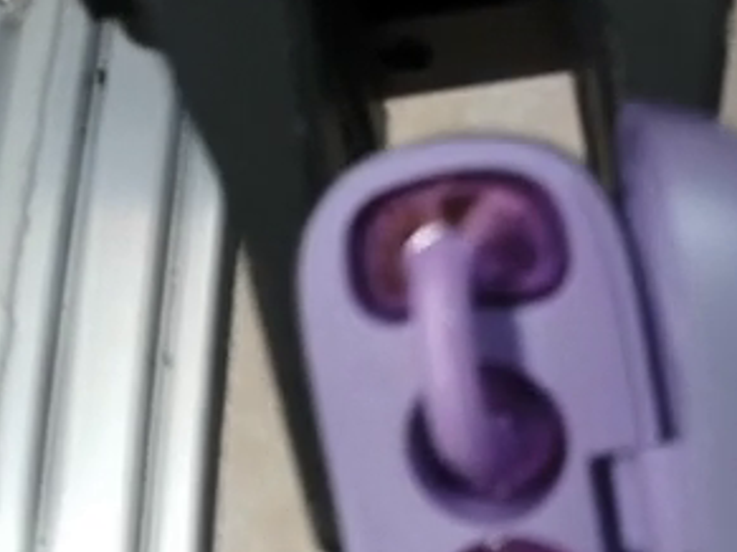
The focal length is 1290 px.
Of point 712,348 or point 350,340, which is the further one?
point 350,340

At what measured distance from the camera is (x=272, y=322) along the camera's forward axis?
11.9cm

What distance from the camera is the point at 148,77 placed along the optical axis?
39.2cm

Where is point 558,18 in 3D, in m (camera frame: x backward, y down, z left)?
(-0.166, -0.034, -0.025)

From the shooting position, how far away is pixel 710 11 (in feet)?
0.373

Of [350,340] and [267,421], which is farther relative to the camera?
[267,421]

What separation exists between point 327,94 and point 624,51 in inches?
1.14

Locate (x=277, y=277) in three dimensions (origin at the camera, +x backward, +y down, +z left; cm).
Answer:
(-11.9, 0.0, 0.8)

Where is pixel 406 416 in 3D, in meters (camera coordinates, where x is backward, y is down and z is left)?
(-0.100, 0.011, -0.003)

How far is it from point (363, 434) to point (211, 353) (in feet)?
0.872

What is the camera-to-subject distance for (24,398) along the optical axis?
0.362 meters

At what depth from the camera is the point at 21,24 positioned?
400mm

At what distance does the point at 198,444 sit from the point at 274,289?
243 millimetres

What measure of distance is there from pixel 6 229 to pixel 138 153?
0.147 feet

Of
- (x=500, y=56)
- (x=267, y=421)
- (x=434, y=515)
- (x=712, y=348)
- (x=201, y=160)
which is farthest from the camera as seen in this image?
(x=201, y=160)

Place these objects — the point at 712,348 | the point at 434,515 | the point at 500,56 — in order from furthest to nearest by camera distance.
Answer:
the point at 500,56 > the point at 434,515 > the point at 712,348

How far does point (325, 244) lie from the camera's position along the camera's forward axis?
0.101 m

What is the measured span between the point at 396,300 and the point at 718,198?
0.030m

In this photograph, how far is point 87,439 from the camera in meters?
0.358

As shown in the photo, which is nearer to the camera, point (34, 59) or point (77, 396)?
point (77, 396)

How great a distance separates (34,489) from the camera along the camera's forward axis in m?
0.354

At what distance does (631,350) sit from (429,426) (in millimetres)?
17

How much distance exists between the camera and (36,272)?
37.4 cm
